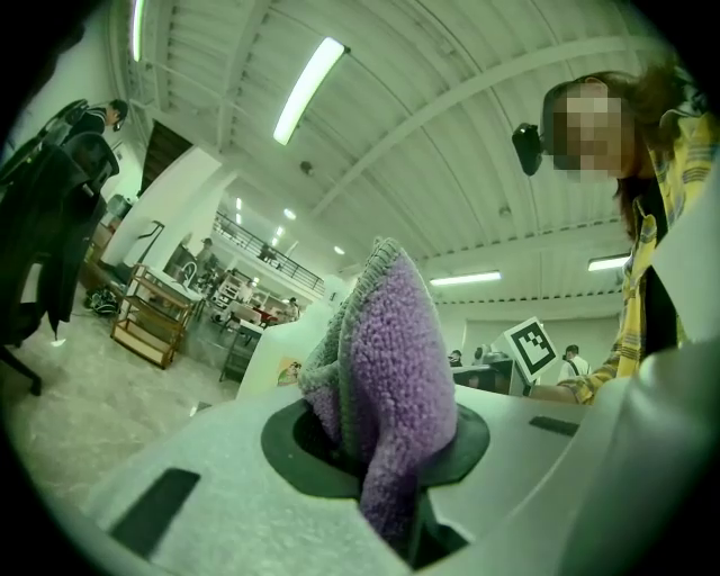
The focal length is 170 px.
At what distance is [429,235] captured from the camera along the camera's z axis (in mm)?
2567

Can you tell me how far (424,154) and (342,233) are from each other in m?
2.096

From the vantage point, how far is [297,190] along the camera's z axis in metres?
2.563

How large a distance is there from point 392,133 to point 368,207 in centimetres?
124.0

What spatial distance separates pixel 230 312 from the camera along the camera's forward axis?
2.785m

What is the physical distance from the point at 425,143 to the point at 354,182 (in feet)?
3.535

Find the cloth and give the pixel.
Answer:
(388, 361)

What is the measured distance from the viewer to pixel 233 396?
1.362 m

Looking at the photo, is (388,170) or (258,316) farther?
(258,316)

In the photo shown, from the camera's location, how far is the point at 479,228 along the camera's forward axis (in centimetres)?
204.7

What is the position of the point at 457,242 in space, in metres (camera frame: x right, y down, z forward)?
(1.413, -0.727, 2.439)

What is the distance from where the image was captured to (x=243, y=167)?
79.17 inches

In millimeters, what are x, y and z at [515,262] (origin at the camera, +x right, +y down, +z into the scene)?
(2334, -412, 2159)

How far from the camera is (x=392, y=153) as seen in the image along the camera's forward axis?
1593 mm

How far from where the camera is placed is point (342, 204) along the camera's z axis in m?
2.574

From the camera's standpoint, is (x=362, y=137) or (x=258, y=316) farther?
(x=258, y=316)

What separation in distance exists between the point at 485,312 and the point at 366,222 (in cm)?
348.8
